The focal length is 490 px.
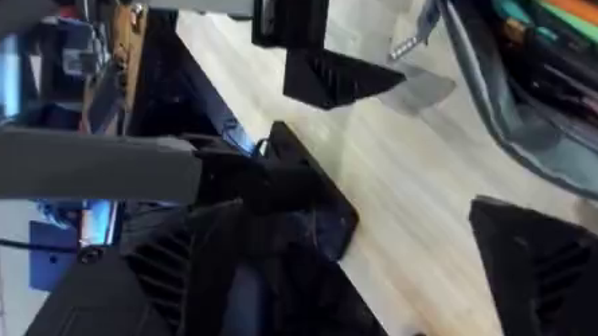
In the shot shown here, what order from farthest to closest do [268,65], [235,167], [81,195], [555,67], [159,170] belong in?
[268,65], [235,167], [159,170], [81,195], [555,67]

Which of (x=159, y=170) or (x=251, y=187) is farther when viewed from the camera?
(x=251, y=187)

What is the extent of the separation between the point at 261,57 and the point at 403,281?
389 mm

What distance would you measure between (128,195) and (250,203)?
0.121 metres

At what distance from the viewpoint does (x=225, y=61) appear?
81.0cm

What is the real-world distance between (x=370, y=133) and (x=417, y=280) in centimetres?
15.4

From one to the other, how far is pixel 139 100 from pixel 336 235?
1.190 metres

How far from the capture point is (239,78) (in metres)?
0.762

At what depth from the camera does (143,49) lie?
56.87 inches

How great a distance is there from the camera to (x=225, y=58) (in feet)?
2.656

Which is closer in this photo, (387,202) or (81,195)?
(81,195)

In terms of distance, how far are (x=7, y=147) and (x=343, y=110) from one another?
12.01 inches

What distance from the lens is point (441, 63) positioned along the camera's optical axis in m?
0.416

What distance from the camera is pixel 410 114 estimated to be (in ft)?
1.476

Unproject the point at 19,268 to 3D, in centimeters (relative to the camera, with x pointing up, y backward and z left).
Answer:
(-55.0, -287.7, 151.7)

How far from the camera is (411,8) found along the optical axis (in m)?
0.445

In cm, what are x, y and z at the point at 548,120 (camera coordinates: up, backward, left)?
(2.9, -27.8, -14.8)

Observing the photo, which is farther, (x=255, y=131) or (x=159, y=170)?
(x=255, y=131)

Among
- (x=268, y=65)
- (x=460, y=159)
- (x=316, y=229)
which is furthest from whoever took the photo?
(x=268, y=65)

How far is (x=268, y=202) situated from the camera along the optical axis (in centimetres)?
53.7

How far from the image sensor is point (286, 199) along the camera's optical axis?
558mm

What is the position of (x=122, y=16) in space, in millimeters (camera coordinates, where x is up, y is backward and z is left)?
(461, -1578, 531)

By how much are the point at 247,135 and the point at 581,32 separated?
52.7cm
